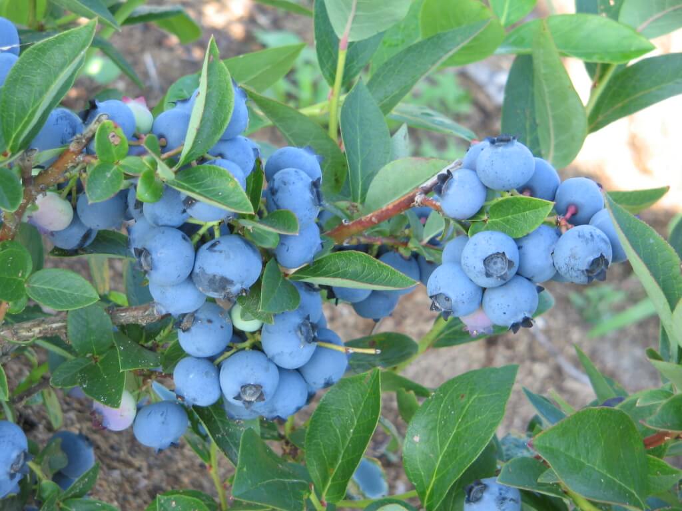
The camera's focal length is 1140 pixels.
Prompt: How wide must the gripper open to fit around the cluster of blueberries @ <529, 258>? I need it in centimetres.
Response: Roughly 4.2 centimetres.

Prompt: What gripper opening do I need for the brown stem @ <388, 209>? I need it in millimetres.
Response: Best guess: 3 millimetres.

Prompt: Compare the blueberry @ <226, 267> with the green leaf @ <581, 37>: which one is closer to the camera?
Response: The blueberry is nearer.

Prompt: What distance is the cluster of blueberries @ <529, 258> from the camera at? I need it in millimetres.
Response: Roughly 252 millimetres.

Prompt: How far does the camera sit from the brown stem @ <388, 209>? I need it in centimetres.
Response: About 27.1 centimetres.

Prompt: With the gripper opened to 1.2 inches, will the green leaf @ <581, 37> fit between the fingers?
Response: yep

